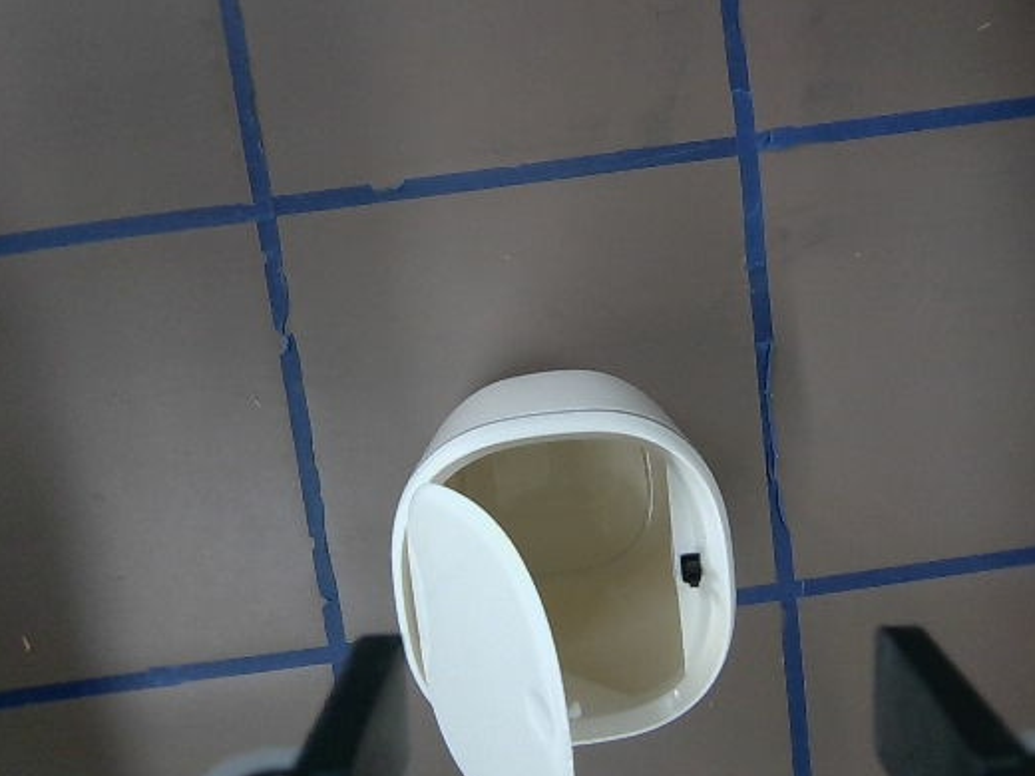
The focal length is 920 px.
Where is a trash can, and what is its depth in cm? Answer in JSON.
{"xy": [566, 578], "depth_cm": 47.8}
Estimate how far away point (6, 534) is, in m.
0.476
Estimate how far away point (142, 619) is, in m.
0.487
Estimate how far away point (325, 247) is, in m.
0.460
